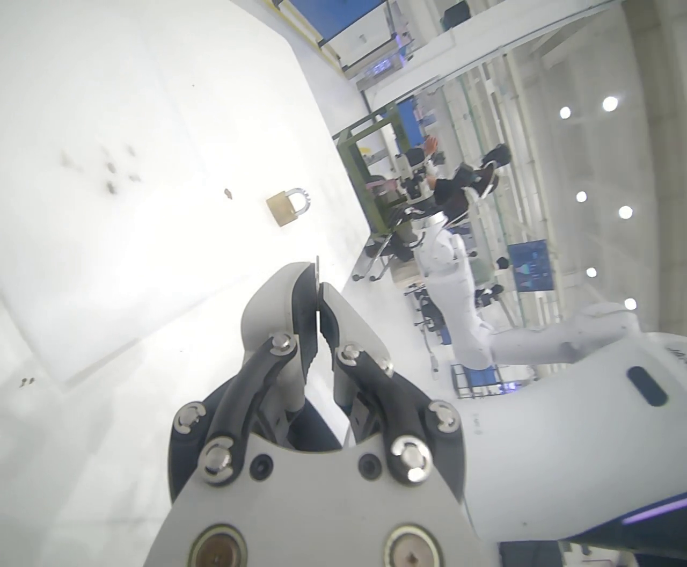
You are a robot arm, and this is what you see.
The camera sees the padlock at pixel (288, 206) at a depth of 37.6 centimetres.
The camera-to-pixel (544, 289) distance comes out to 457.2 centimetres.
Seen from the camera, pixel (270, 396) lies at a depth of 8.2 centimetres.
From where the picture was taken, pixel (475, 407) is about 41.8 centimetres away.
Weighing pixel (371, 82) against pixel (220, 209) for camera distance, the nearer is pixel (220, 209).
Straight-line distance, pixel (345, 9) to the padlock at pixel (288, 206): 435.8 centimetres.
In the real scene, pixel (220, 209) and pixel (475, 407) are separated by 48.9 centimetres, point to point.
